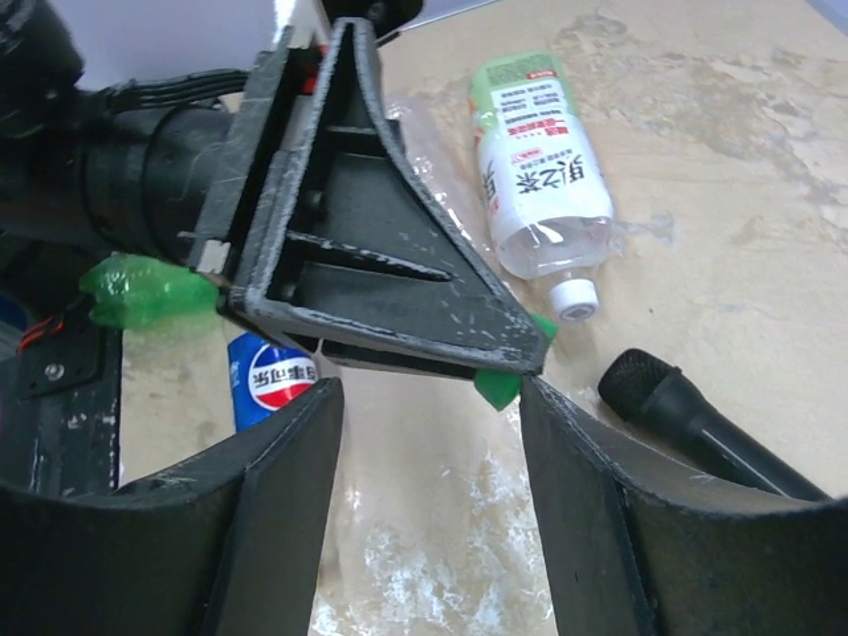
### To move the white cap seen at (579, 298) farther from the frame's centre, would a left or right pan of the camera help?
left

### Does the left half of the photo contain more or less of the black microphone than the right half?
less

### If the gripper moved sideways into the white cap seen at (579, 298), which side of the gripper, left or right, would lead into the contact, as the camera sees it?
right

### After mirroring the image left-to-right, on which side of the gripper, right or left, would the black microphone sit?
left

